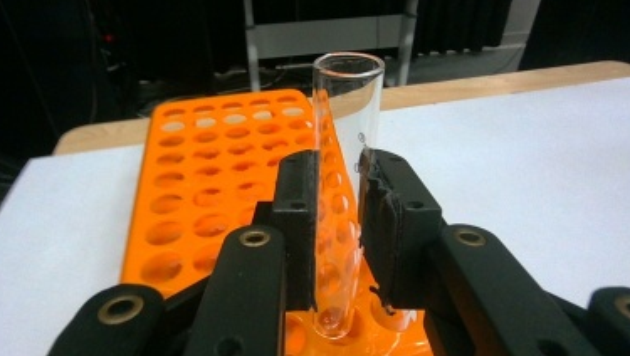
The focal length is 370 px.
Question: For this image, determine the depth of the orange tube rack located at column 202, row 187.
Answer: 20.8cm.

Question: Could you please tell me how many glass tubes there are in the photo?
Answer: One glass tube

Question: Calculate the distance from the orange tube rack located at column 202, row 187 to pixel column 79, row 192.
Answer: 13.6cm.

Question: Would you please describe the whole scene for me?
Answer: A robot gripper is holding a clear glass test tube upright between its two jaws. Behind it, an orange rack with rows of round holes rests on a table with a white surface and a wooden edge. The background is mostly dark, with a pale metal frame standing beyond the table.

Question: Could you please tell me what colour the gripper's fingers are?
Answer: Black

